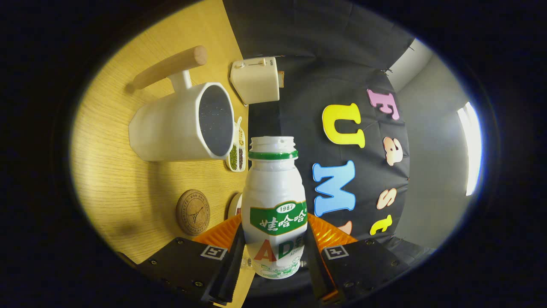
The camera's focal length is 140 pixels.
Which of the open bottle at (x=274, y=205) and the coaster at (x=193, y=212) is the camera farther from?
the coaster
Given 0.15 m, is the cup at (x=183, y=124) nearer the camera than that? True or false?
true
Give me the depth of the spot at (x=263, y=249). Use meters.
around 0.093 m
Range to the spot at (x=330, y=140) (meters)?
around 0.688 m
